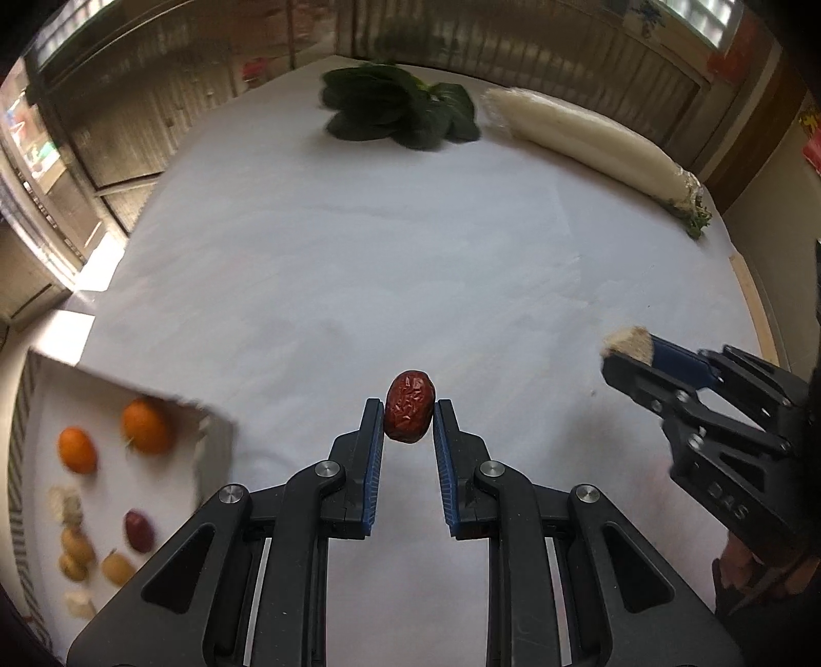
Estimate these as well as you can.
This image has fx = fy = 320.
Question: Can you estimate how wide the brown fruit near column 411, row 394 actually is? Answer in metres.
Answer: I'd put it at 0.02 metres.

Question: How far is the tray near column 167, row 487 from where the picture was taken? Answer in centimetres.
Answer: About 13 centimetres.

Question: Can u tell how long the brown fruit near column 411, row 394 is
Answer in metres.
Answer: Around 0.03 metres long.

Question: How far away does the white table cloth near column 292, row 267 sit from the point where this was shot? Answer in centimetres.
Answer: Looks like 20 centimetres.

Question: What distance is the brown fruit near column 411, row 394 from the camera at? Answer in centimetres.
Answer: Close to 12 centimetres.

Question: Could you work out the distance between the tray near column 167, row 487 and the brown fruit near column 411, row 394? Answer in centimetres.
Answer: Around 16 centimetres.

